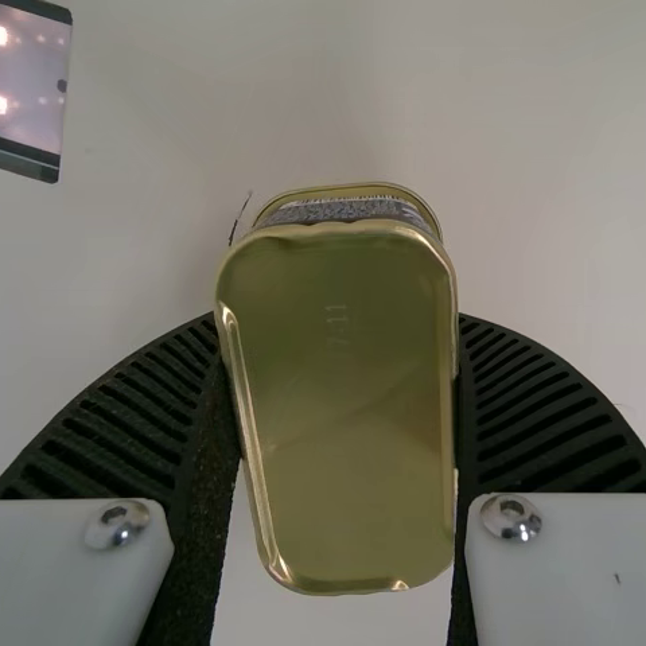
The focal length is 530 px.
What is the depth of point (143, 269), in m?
0.20
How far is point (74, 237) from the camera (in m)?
0.20
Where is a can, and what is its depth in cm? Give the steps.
Position in the image: (337, 303)
Edge pixels: (233, 397), (452, 382)
Size in the image = sqrt((452 - 233)^2 + (397 - 382)^2) = 220 px
True size: about 4.6 cm
Depth = focal length * true size / size in the image = 530 * 4.6 / 220 = 11.1 cm
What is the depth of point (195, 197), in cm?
18.9
